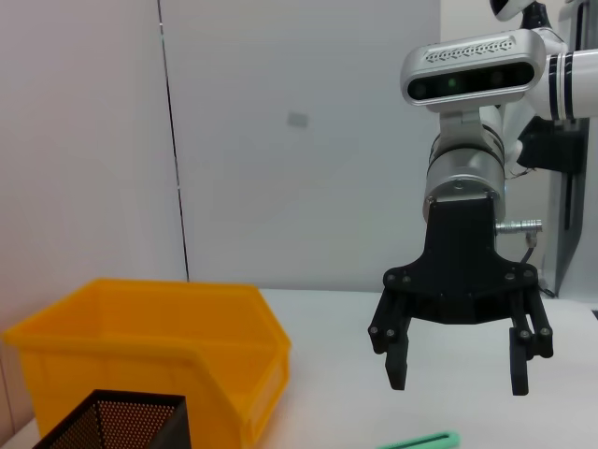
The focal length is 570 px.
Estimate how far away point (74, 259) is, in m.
0.66
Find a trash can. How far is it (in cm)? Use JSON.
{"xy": [141, 351], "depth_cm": 46.0}
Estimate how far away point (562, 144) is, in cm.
192.5
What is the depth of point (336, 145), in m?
0.85
